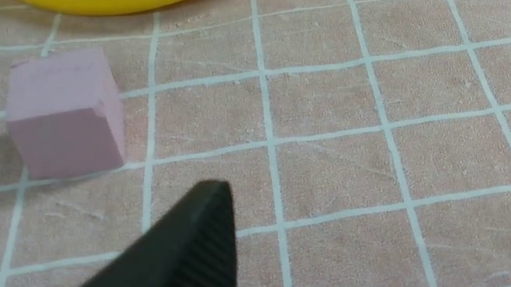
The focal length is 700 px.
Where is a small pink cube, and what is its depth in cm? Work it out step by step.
Location: (64, 113)
Opposite edges: (52, 55), (76, 176)
Size in the image = sqrt((76 - 52)^2 + (176 - 55)^2) = 123 px
True size ≈ 4.8 cm
Distance from the camera = focal length * true size / size in the image = 700 * 4.8 / 123 = 27.3 cm
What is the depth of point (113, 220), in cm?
26.1
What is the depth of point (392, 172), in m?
0.274
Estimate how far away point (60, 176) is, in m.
0.276
